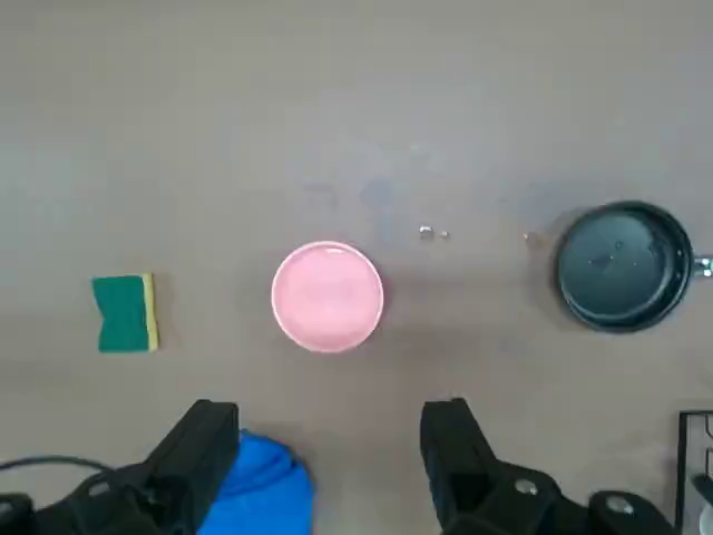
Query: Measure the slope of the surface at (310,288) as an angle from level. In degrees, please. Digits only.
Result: 9
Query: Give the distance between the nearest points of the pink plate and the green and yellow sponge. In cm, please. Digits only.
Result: 16.9
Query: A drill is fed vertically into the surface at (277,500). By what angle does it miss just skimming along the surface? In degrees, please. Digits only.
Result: 76
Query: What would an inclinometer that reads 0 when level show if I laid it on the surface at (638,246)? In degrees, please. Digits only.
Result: 0
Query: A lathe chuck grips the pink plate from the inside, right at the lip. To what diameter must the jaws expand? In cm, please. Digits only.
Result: 12.1
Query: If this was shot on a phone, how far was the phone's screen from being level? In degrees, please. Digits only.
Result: 8
